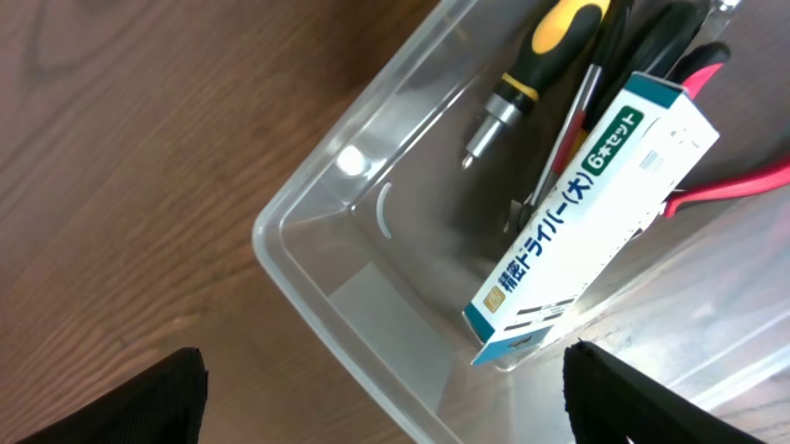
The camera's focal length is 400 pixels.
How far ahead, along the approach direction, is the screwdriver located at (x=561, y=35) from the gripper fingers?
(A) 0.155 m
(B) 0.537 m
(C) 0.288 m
(A) 0.155 m
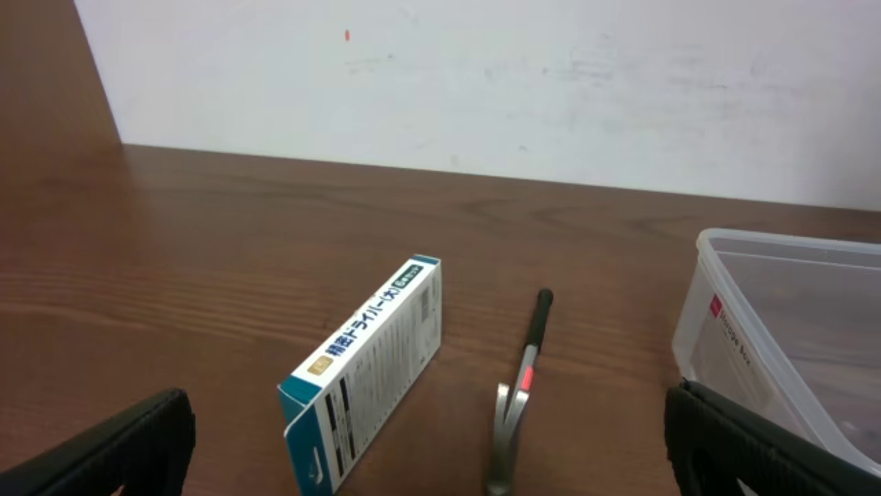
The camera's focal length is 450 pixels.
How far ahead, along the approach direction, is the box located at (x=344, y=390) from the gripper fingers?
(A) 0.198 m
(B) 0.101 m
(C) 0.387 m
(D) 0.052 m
(B) 0.101 m
